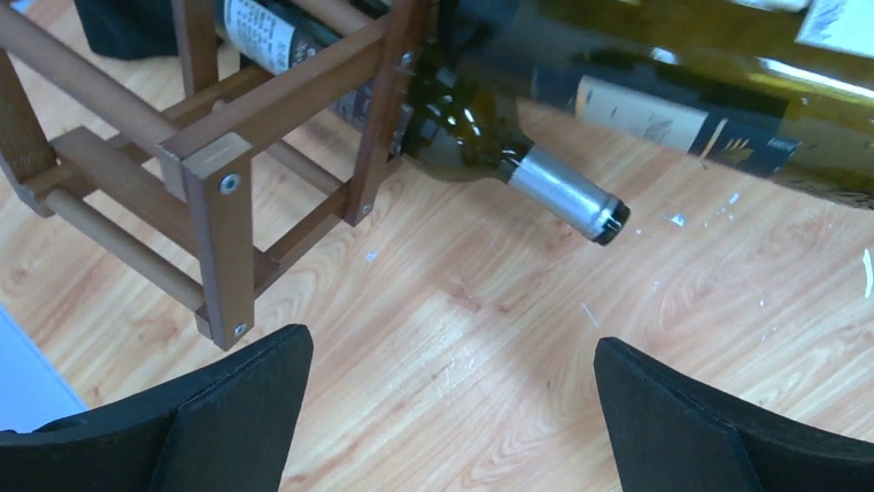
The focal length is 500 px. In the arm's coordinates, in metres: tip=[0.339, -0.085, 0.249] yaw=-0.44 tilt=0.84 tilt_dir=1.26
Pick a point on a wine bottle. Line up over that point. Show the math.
Wine bottle: at (778, 86)
Going straight down, the gripper lands at: (498, 292)
Offset right in the picture ~ 0.106 m
Offset up in the picture ~ 0.087 m
Picture right, in the arm's axes = (cos(yaw), sin(yaw)) = (cos(-0.44), sin(-0.44)) = (0.905, -0.426)
Picture up, in the arm's axes = (-sin(yaw), cos(yaw)) = (0.426, 0.905)
Move = offset right * picture right + offset up * picture up = 0.106 * (0.905, -0.426) + 0.087 * (0.426, 0.905) = (0.133, 0.034) m
Goal = tip + move = (0.339, -0.085) + (0.133, 0.034) = (0.472, -0.051) m
Distance to move = sqrt(0.133**2 + 0.034**2) = 0.137 m
Lined up to begin with (within 0.02 m)? 0.137 >= 0.02, so no
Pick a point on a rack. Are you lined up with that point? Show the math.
Rack: at (232, 117)
Going straight down, the gripper lands at: (498, 292)
Offset right in the picture ~ -0.071 m
Offset up in the picture ~ 0.068 m
Picture right, in the arm's axes = (cos(yaw), sin(yaw)) = (cos(-0.44), sin(-0.44)) = (0.905, -0.426)
Picture up, in the arm's axes = (-sin(yaw), cos(yaw)) = (0.426, 0.905)
Move = offset right * picture right + offset up * picture up = -0.071 * (0.905, -0.426) + 0.068 * (0.426, 0.905) = (-0.035, 0.092) m
Goal = tip + move = (0.339, -0.085) + (-0.035, 0.092) = (0.304, 0.007) m
Distance to move = sqrt((-0.035)**2 + 0.092**2) = 0.098 m
Lined up (within 0.02 m)? 0.098 >= 0.02, so no
